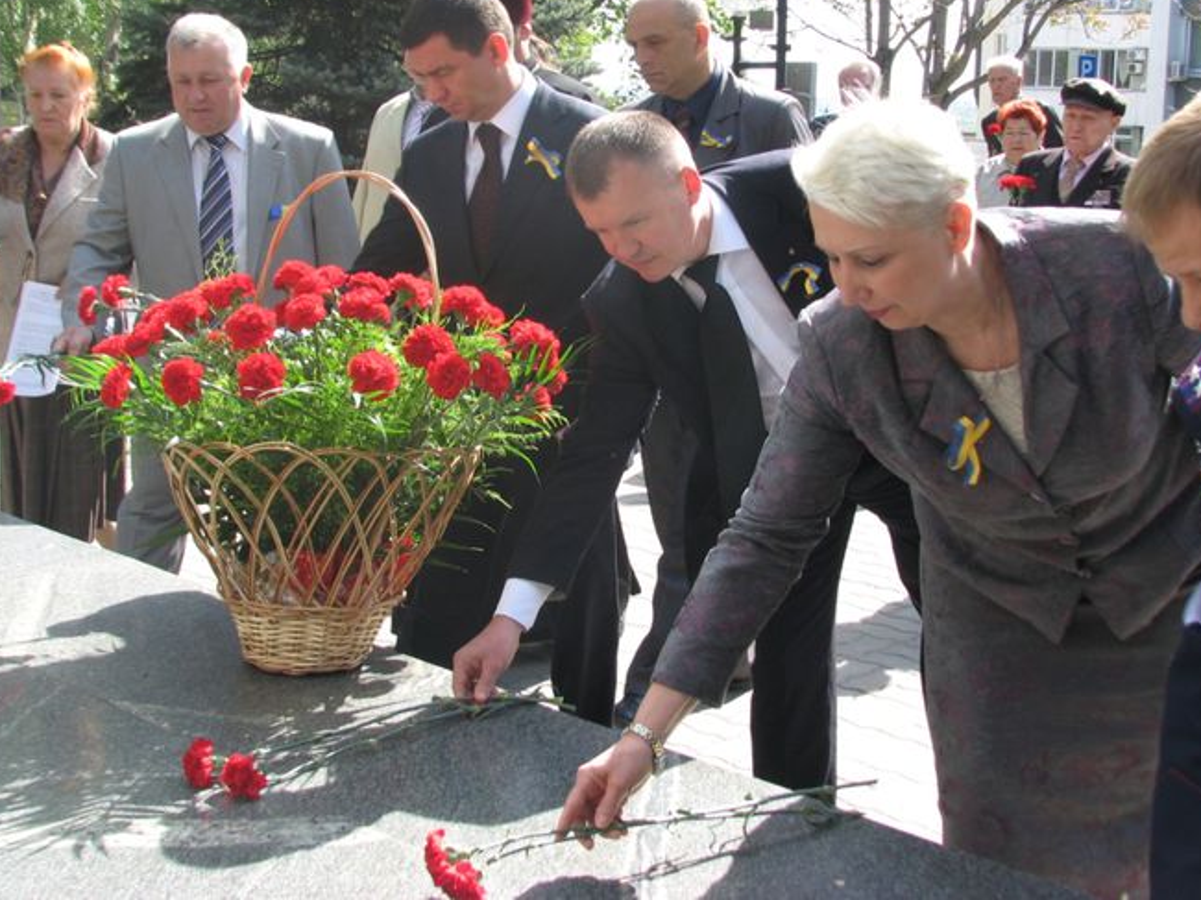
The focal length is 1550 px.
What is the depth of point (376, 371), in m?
1.968
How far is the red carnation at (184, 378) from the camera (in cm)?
200.4
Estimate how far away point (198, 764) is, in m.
1.871
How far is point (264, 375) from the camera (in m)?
2.021
